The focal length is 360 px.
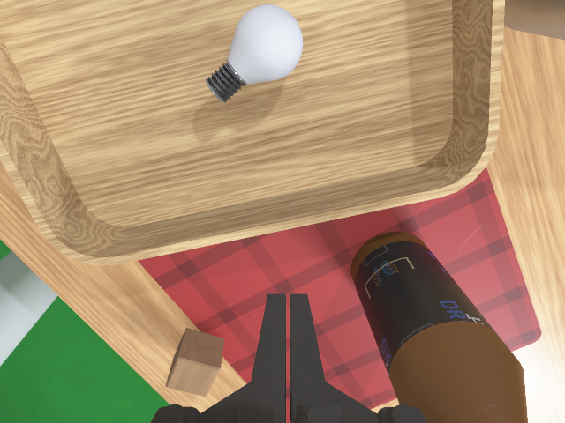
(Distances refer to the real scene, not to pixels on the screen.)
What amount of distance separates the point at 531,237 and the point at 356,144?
0.534 ft

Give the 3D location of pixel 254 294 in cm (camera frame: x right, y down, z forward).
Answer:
(-2.2, 6.6, 28.9)

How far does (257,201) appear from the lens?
250mm

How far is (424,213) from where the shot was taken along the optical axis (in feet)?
0.871

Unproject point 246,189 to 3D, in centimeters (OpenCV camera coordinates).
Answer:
(-2.4, -1.5, 24.8)

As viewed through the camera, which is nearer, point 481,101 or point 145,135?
point 481,101

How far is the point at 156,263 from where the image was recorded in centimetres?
27.2

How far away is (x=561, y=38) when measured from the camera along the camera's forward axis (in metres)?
0.218

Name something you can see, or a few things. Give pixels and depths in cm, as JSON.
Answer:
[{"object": "bulb", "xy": [259, 51], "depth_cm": 17.9}, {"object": "cube", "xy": [196, 362], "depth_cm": 27.3}, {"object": "bottle", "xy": [435, 337], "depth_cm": 17.8}]

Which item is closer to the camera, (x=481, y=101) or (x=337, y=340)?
(x=481, y=101)

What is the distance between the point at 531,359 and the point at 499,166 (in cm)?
20.3

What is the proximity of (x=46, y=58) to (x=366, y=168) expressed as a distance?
0.205 meters

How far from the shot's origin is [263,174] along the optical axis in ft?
0.799

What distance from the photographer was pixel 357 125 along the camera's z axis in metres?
0.233

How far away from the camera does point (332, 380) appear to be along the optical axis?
0.333 m

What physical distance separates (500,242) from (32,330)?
4.203 feet

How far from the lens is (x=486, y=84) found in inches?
7.45

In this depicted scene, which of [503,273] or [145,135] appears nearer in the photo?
[145,135]
